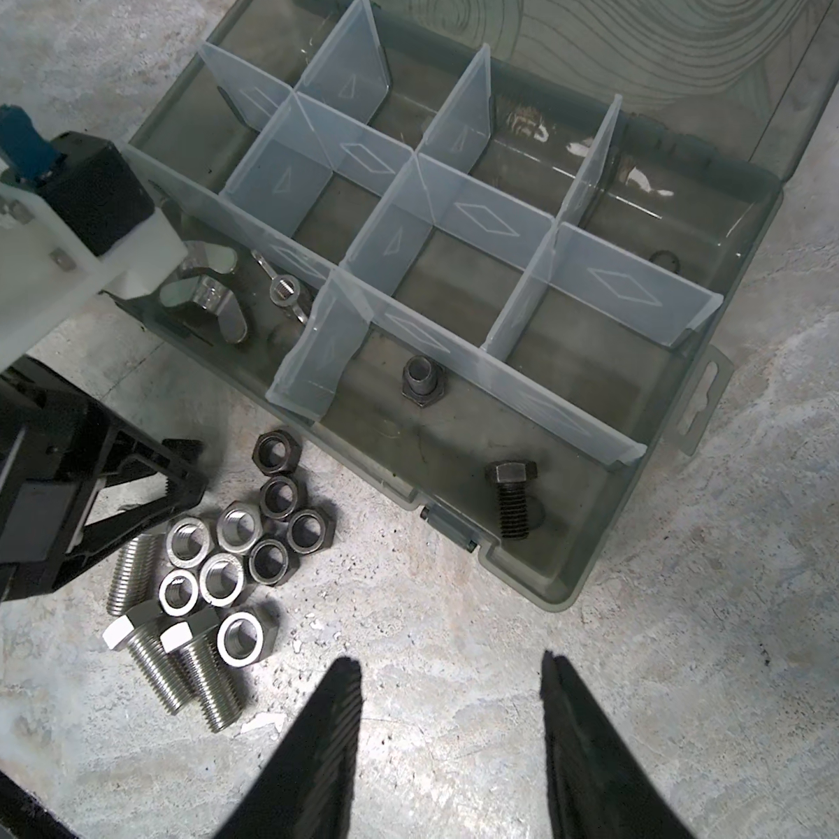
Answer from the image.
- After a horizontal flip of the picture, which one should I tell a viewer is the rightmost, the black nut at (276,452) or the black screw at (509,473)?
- the black nut
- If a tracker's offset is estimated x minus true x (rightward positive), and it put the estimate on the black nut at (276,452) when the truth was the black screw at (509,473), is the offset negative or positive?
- negative
